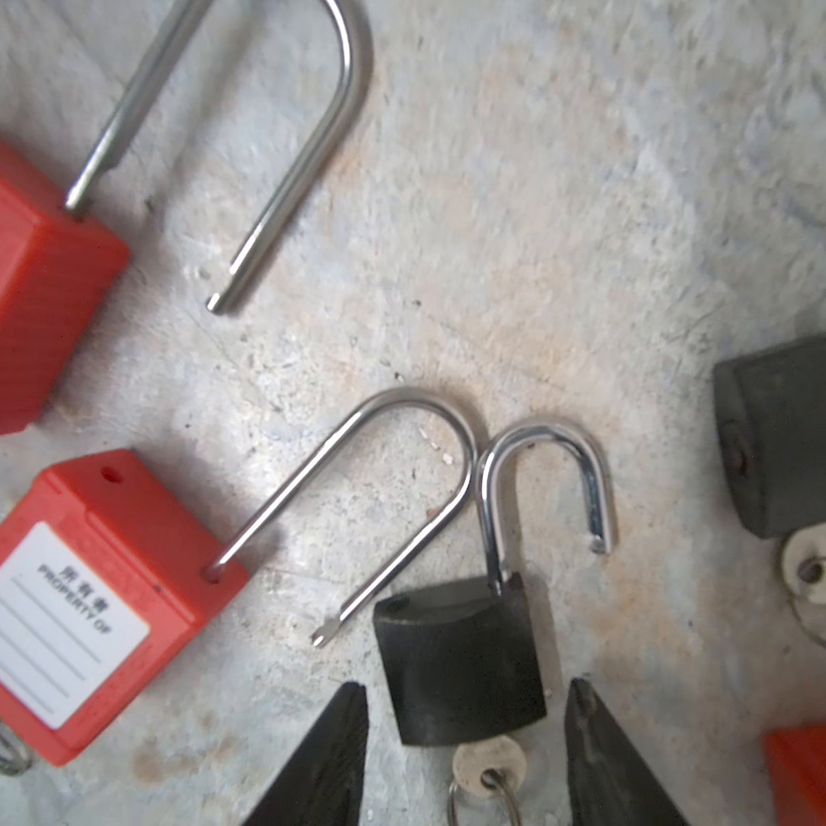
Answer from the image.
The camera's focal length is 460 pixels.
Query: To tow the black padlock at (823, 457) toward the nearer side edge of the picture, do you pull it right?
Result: yes
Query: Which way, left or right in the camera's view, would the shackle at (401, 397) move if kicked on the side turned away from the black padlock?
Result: right
